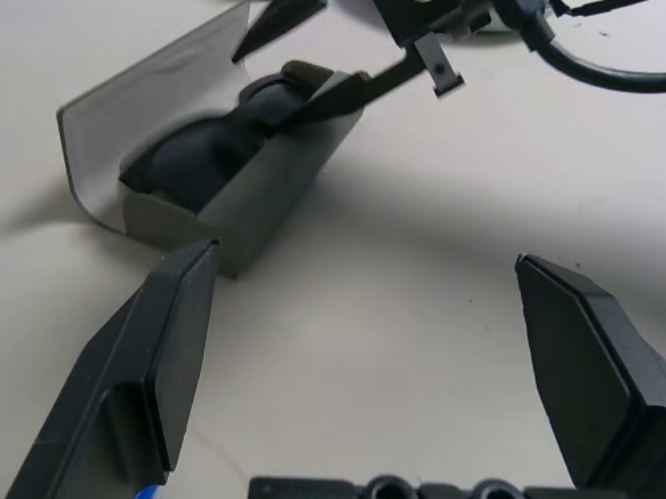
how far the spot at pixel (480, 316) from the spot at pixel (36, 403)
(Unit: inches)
7.6 inches
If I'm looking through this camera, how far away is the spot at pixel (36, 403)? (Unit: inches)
7.8 inches
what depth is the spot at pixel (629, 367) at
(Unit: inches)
3.3 inches
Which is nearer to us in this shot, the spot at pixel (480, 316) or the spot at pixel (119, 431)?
the spot at pixel (119, 431)
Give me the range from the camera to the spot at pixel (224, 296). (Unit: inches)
9.7 inches
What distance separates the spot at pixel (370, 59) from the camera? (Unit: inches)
16.7 inches
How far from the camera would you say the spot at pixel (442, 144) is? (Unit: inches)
13.7 inches
